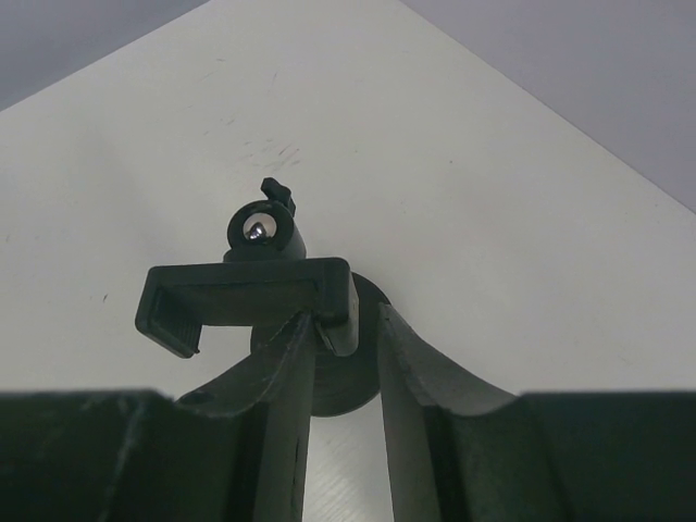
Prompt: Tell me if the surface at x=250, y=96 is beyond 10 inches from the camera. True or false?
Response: True

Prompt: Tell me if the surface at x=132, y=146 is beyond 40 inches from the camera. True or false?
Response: False

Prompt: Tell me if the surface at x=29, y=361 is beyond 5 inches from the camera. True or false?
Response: True

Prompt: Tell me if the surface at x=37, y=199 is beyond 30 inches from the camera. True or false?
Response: False

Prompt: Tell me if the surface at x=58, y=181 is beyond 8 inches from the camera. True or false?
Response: True

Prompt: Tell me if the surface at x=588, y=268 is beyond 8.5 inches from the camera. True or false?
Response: True

